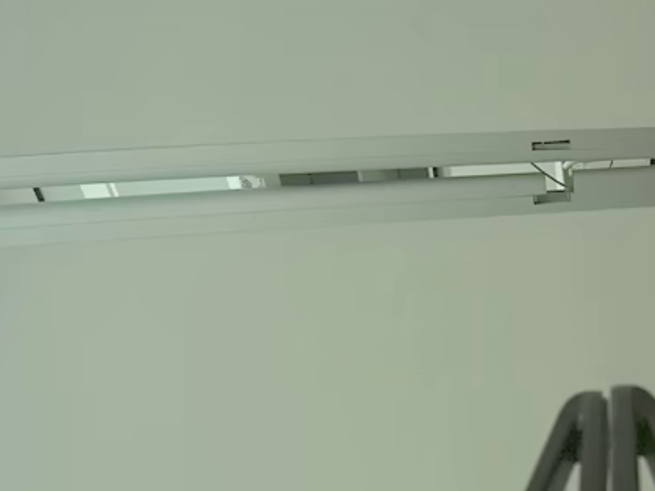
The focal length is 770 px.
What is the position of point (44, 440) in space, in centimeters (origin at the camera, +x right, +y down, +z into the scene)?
(-30.0, 21.8, 96.1)

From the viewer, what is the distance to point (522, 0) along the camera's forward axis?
0.662 m

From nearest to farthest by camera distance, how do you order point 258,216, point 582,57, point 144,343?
point 582,57 < point 258,216 < point 144,343

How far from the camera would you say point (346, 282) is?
810mm

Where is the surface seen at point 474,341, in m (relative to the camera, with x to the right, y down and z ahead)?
(0.150, 0.099, 0.811)

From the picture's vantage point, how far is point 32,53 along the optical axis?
30.53 inches

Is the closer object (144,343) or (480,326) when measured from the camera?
(480,326)

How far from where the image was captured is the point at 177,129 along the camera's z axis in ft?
2.556

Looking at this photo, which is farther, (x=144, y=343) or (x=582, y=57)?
(x=144, y=343)

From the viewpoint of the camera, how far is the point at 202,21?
28.84 inches

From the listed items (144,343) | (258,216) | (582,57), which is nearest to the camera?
(582,57)

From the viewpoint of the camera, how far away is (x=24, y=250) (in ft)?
2.807

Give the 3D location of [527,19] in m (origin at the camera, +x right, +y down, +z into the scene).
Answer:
(0.167, -0.193, 0.666)

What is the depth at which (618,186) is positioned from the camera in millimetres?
708

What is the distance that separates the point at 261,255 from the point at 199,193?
0.258 feet

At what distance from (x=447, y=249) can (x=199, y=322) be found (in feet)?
0.875

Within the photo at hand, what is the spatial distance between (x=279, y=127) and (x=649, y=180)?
1.120 ft

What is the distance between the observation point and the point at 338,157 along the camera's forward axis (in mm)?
757

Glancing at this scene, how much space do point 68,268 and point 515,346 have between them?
44.0 centimetres

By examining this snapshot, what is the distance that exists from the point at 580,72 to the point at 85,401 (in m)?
0.622

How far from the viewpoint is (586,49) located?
0.665 metres

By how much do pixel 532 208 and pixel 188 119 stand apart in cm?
31.5
